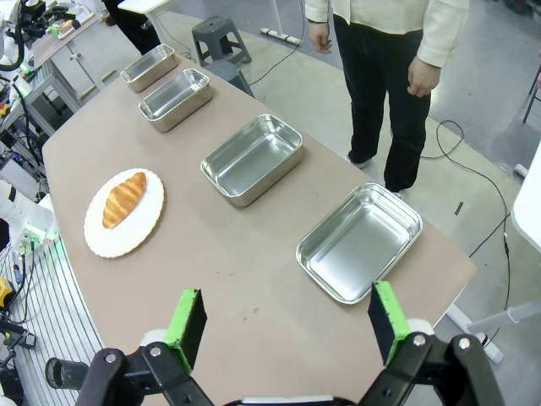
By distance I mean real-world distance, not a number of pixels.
How far is point (x=432, y=149) from point (x=331, y=50)?
around 1.20 m
Could you check if point (x=255, y=361) is closer to the camera than 0.29 m?
no
Where along the depth axis is point (x=334, y=227), counting from the camera?
around 0.49 m
distance point (x=255, y=361) and point (x=466, y=205)
around 1.38 m
I want to know how far point (x=493, y=236) is from the camera.
around 1.22 m
